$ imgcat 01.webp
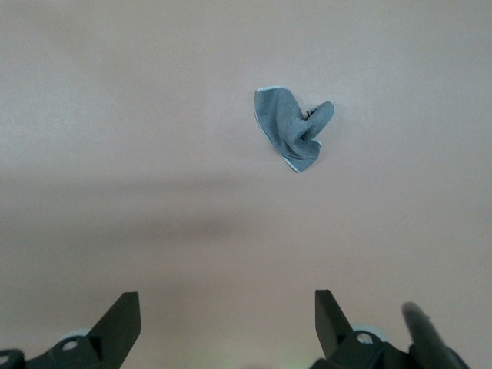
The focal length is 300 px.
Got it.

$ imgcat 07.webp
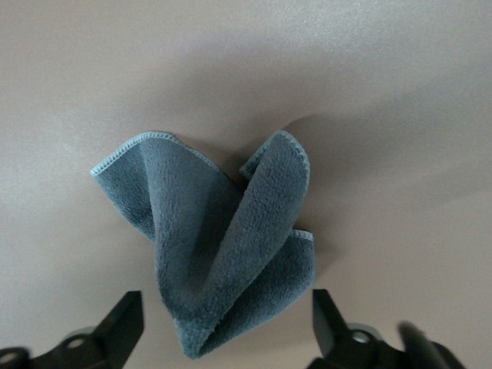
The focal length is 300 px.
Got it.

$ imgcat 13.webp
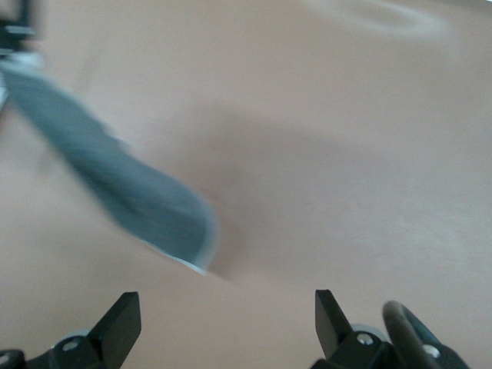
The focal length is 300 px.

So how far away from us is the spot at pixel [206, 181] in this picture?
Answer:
49.8 cm
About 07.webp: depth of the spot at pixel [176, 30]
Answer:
18.4 cm
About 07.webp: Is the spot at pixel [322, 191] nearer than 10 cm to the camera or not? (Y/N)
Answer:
N
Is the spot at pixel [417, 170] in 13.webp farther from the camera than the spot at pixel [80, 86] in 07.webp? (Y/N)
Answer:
Y
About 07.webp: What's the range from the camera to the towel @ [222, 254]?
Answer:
15.9 cm
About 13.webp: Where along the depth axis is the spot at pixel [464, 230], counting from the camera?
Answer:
47.5 cm
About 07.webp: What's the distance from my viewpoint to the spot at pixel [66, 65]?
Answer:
20.1 cm
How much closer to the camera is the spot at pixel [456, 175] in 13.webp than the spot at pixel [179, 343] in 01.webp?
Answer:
20.4 cm
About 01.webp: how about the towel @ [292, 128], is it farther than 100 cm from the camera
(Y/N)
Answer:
N
